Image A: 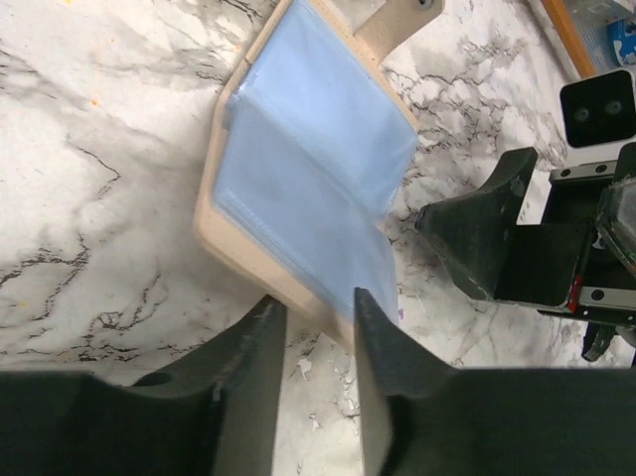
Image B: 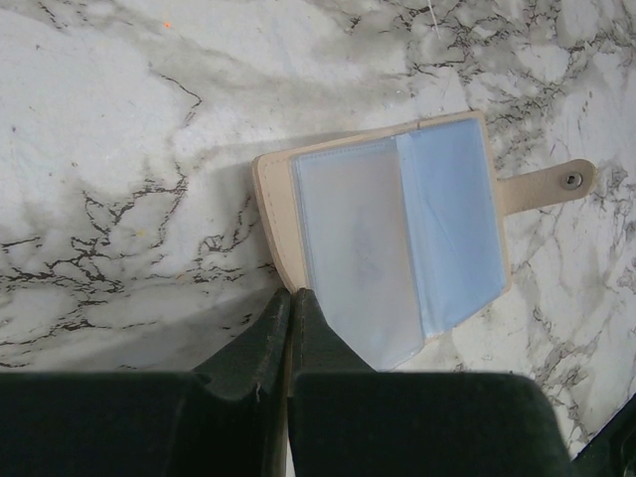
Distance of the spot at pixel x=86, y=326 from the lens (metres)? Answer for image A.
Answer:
0.135 metres.
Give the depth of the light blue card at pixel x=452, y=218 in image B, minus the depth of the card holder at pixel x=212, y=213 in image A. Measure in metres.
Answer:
0.084 metres.
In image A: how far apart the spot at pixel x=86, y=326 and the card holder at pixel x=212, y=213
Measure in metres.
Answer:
0.056 metres.
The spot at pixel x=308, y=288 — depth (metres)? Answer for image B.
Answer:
0.144 metres.
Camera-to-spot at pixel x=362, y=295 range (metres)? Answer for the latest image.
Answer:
0.171 metres.
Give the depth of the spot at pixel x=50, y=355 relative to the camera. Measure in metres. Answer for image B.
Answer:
0.115 metres.
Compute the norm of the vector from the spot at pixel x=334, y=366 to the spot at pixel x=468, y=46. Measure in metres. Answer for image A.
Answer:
0.248 metres.
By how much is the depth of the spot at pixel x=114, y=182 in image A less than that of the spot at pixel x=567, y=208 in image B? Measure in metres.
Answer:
0.168 metres.
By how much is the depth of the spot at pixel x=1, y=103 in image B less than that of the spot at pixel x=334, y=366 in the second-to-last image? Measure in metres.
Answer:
0.093 metres.
